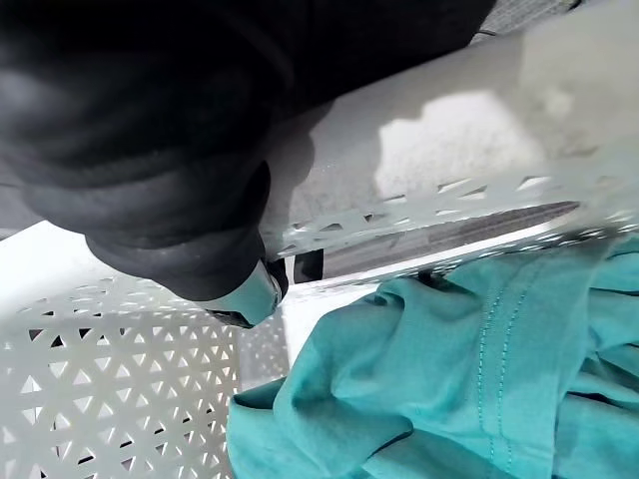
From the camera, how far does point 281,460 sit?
145mm

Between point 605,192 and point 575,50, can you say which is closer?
point 575,50

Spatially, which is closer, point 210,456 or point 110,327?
point 110,327

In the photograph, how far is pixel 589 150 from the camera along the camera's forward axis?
0.059 m

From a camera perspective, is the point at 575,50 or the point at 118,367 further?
the point at 118,367

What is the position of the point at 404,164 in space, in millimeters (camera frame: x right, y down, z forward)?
(20, -19, 66)

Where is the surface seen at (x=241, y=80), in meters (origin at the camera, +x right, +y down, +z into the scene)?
(-0.012, -0.028, 0.050)

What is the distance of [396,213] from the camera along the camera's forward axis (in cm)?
8.0

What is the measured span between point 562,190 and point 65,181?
0.129m

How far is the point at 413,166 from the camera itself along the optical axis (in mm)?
66

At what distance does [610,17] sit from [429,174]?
1.52 inches

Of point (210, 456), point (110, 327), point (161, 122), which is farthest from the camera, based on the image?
point (210, 456)

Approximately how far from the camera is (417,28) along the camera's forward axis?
76mm

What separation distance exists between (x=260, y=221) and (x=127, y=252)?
0.030 metres

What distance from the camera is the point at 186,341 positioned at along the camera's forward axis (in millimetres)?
228

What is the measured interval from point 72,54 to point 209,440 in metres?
0.250

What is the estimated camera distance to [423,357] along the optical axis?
0.131 metres

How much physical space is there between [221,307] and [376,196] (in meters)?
0.053

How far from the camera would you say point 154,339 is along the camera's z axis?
0.661ft

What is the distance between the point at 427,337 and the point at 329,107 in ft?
0.357

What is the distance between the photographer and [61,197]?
71 millimetres

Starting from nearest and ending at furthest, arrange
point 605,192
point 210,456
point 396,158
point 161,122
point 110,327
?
point 161,122 → point 396,158 → point 605,192 → point 110,327 → point 210,456

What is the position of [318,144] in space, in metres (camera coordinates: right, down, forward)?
(0.001, -0.023, 0.065)
